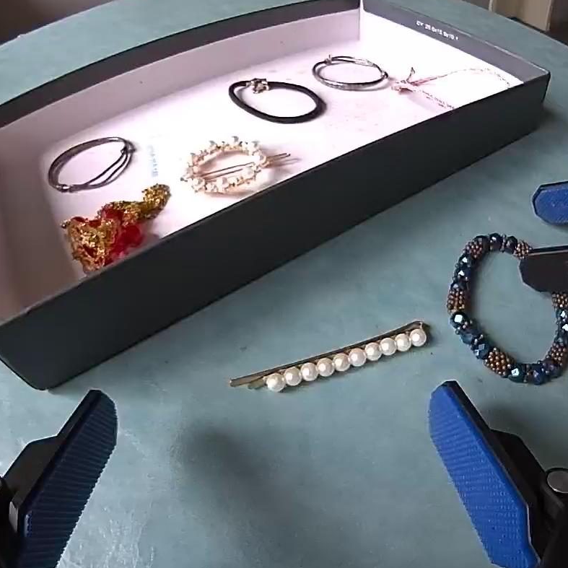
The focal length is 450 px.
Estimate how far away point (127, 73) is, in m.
0.24
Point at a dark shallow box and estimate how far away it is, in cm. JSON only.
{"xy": [51, 320], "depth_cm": 12.0}
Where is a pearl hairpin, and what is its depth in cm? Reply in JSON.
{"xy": [232, 177], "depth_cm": 20.6}
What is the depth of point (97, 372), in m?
0.15
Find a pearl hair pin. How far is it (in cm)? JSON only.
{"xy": [408, 337], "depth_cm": 14.4}
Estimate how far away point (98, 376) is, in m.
0.14
